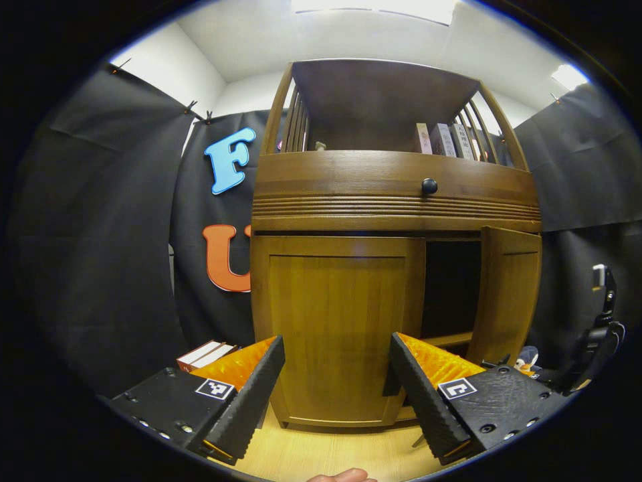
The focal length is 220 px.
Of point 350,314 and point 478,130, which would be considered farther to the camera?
point 478,130

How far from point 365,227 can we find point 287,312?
0.600ft

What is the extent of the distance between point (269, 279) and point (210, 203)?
2.030 feet

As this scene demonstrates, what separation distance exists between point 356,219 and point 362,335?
0.200 m

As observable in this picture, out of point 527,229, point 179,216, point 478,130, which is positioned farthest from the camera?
point 179,216

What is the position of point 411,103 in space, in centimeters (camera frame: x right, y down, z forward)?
(28.7, -53.0, 53.1)

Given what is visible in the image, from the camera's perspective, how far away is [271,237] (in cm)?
30.5

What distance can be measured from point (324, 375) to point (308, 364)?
0.126 feet

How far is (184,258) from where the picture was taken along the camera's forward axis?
71.1 centimetres

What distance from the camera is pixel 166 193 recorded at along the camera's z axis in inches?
25.74

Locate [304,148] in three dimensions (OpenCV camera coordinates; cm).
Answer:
(-6.2, -35.6, 66.4)

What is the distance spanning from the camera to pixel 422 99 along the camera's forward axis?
49.8 cm

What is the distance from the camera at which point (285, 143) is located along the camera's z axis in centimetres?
45.4

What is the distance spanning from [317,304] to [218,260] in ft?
1.843

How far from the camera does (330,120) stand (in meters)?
0.675

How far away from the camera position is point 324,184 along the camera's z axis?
31.0cm

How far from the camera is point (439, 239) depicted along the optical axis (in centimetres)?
29.1

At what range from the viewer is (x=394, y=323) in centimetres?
29.4

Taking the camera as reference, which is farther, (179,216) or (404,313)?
(179,216)

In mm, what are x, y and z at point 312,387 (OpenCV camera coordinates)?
(-24, 299, 301)

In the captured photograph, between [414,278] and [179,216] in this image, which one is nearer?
[414,278]

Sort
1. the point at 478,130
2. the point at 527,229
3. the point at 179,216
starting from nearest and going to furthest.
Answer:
1. the point at 527,229
2. the point at 478,130
3. the point at 179,216

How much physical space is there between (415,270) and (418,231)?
0.065 metres
